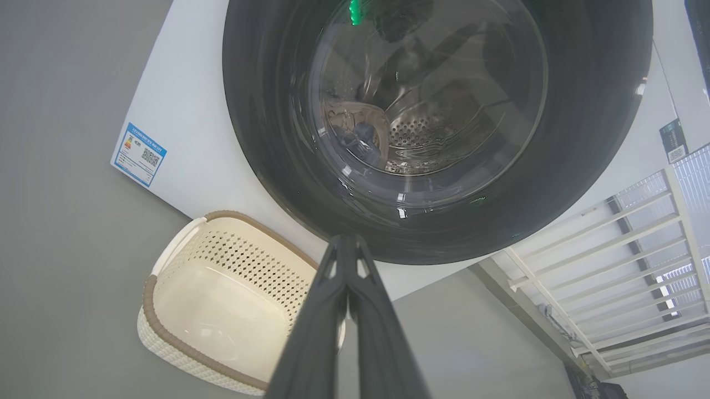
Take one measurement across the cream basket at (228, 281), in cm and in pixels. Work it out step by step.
True size ≈ 22.8 cm
Edges: (189, 373), (255, 221)
Size in the image = √((255 - 189)² + (373 - 221)²) = 166 px
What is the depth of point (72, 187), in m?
0.415
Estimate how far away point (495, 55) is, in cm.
31.6
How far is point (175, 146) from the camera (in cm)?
42.3
